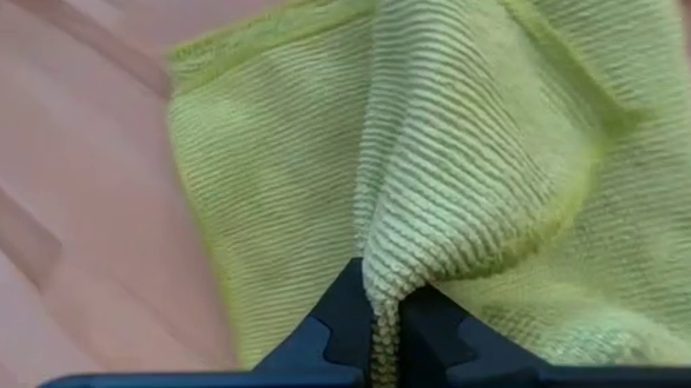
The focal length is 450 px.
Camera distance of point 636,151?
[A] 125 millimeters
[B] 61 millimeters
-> A
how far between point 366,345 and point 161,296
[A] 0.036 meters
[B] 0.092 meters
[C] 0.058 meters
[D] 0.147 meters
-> D
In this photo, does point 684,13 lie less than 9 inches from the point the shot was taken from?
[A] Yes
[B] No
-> A
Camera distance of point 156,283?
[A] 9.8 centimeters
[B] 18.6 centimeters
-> B
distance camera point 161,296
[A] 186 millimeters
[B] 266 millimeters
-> A
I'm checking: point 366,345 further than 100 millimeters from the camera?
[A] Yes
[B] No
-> B
